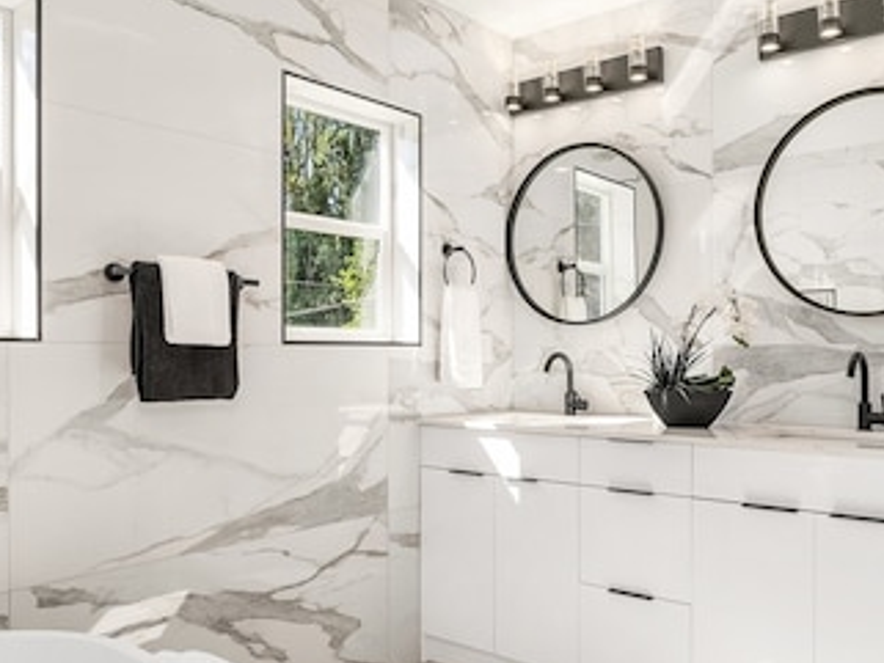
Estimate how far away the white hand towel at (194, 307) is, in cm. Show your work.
Edges: (194, 257), (194, 346)
True size: about 25.5 cm
Size in the image = 346 - 257 = 89 px
Focal length: about 840 px
Distance from the camera = focal length * true size / size in the image = 840 * 25.5 / 89 = 240.7 cm
